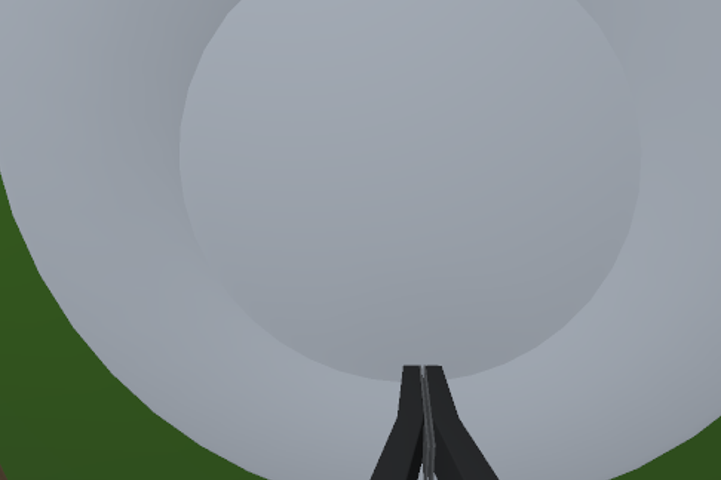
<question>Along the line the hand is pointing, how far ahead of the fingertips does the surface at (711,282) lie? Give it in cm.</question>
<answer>about 0.7 cm</answer>
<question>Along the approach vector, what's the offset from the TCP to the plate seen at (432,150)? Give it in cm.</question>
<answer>about 2.0 cm</answer>
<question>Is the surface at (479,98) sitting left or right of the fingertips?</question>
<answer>right</answer>
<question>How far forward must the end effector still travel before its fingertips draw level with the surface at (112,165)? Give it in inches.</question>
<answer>about 0.9 in</answer>
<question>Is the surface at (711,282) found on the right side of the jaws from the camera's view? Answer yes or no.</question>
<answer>yes</answer>
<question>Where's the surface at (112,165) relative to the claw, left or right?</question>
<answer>left</answer>
